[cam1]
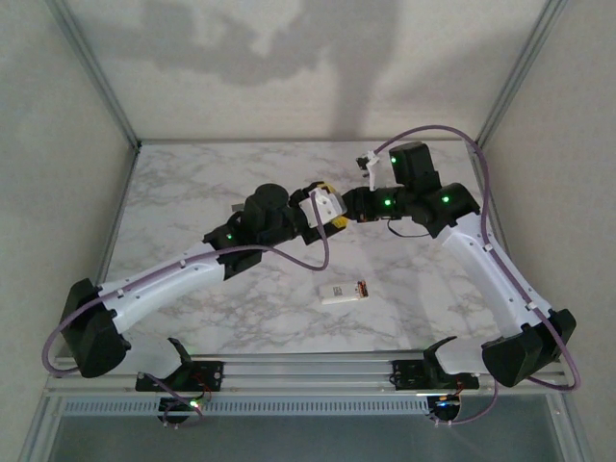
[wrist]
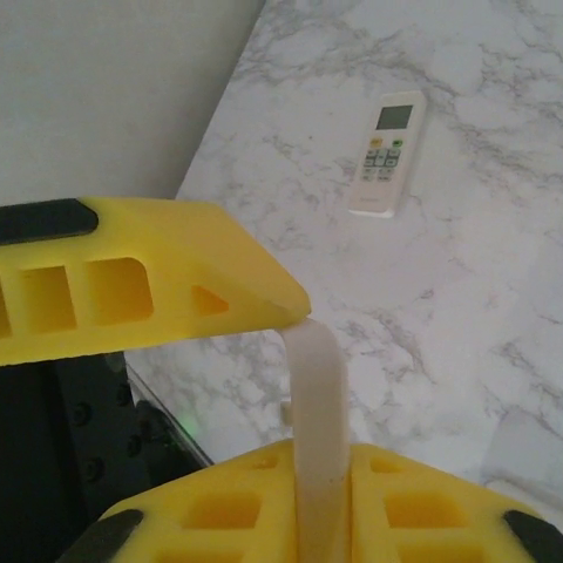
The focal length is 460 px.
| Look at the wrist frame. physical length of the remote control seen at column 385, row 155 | 13 cm |
